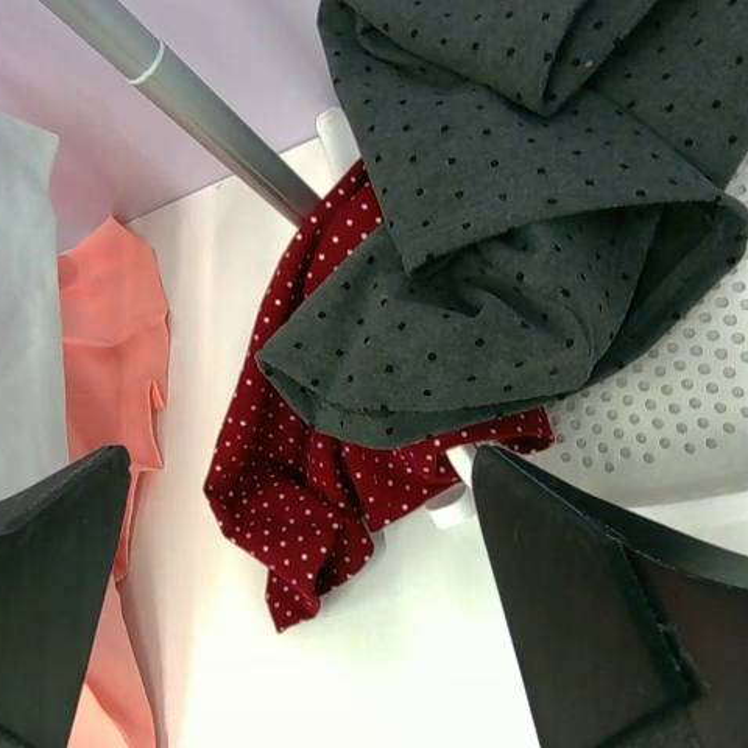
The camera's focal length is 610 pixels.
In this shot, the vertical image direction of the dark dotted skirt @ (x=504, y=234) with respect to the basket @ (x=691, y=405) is up.
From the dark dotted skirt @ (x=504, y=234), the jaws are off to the left as seen in the photo.
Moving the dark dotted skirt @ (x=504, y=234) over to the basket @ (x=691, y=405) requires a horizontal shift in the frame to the right.
